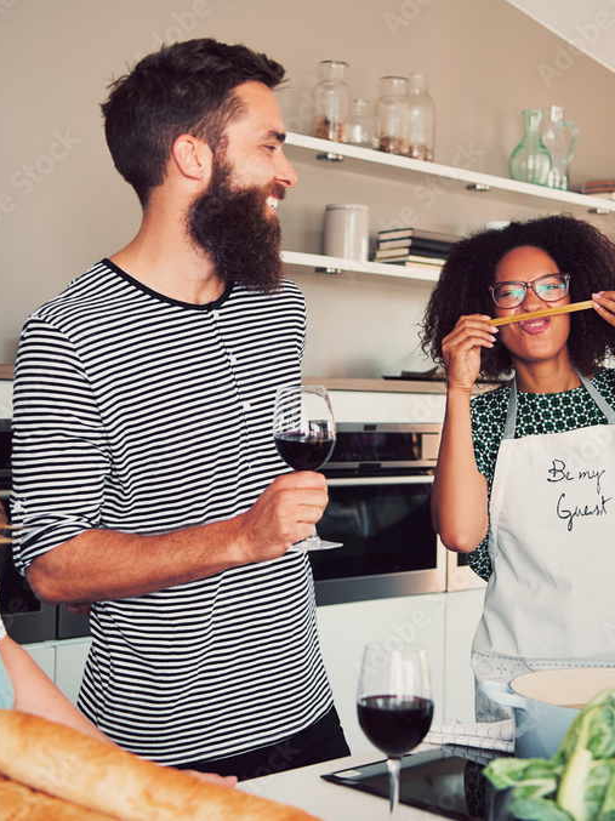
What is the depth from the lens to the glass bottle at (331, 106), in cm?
356.8
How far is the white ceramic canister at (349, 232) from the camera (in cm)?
356.2
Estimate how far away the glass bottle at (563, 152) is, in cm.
425.4
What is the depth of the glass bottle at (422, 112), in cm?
375.2
